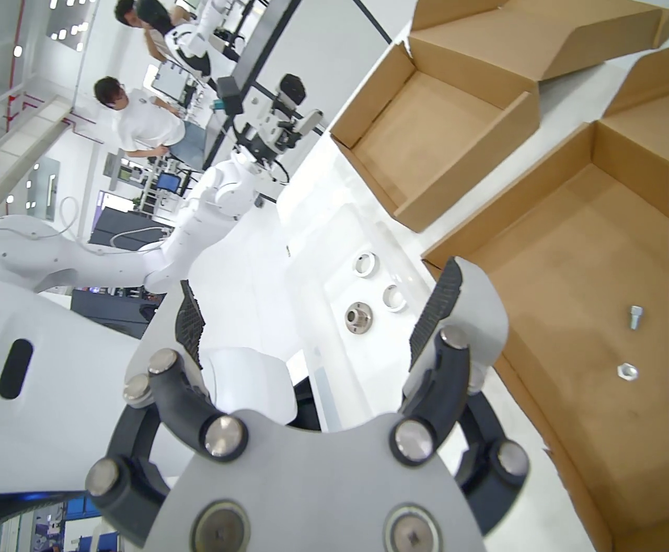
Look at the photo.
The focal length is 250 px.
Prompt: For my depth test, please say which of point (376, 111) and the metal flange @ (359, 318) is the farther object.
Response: Point (376, 111)

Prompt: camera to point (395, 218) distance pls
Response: About 358 mm

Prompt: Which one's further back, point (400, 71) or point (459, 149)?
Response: Point (400, 71)

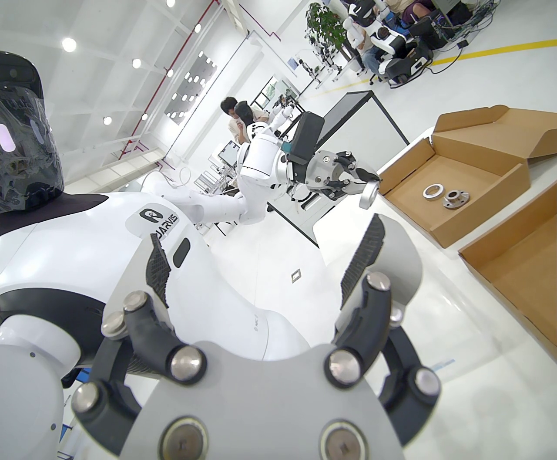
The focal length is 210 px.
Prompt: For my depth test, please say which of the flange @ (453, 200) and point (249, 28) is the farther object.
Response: Point (249, 28)

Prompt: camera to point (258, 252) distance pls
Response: About 3141 mm

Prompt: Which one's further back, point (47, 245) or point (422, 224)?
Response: Point (422, 224)

